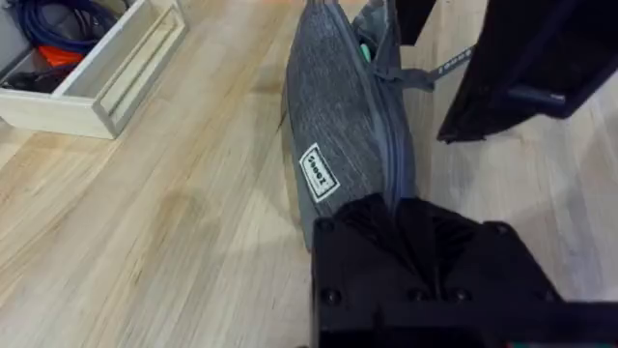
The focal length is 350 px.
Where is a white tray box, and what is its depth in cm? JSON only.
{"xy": [98, 77], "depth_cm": 33.4}
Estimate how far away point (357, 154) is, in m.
0.21
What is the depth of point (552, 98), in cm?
12.9
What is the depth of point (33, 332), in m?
0.23
